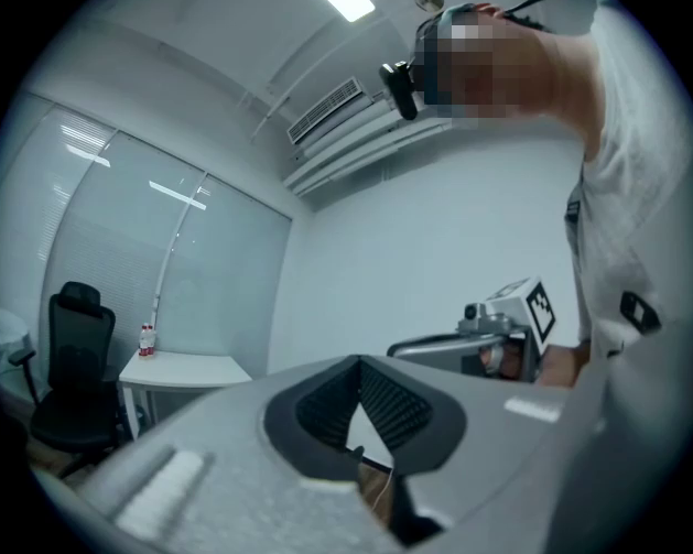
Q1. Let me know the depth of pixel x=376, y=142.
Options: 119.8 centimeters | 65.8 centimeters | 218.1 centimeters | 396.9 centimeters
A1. 119.8 centimeters

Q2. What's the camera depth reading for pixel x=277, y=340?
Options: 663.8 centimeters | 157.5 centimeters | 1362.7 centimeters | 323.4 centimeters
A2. 157.5 centimeters

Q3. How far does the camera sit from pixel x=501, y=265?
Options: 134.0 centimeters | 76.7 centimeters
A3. 76.7 centimeters

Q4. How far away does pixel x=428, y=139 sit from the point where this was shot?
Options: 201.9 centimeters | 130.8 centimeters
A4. 130.8 centimeters

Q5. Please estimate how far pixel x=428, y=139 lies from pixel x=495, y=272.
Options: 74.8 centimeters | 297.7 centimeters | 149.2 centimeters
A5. 149.2 centimeters

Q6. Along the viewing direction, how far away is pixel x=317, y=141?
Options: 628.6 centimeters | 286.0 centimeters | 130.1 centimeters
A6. 130.1 centimeters

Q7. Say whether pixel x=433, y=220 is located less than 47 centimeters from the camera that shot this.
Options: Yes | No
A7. No

